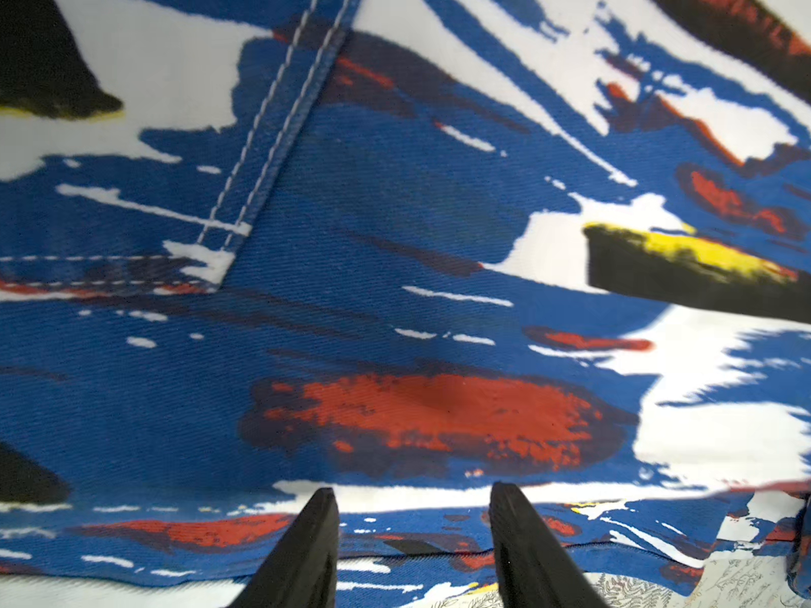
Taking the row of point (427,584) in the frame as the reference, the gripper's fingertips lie above it.
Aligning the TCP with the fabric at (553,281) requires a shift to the right.
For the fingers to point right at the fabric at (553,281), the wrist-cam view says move up.
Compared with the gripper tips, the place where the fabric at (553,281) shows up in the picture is higher.
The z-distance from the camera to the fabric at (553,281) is 11 centimeters.
